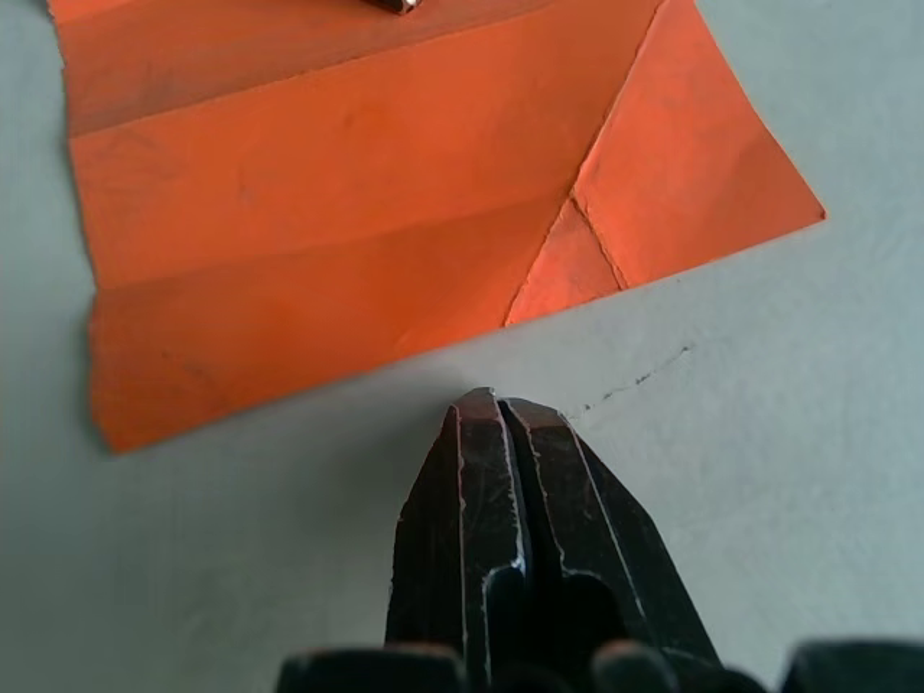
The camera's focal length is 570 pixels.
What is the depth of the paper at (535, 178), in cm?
12.6
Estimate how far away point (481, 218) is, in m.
0.118
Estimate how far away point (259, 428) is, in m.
0.106
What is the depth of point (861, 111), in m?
0.125
